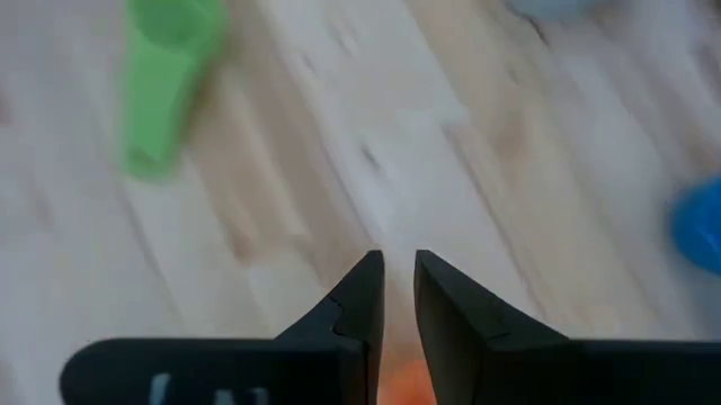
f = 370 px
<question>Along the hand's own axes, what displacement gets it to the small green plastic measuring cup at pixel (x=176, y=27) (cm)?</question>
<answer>13.1 left, 8.0 up, 15.5 forward</answer>
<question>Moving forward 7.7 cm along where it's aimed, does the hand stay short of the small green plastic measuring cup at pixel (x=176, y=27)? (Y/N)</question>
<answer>Y</answer>
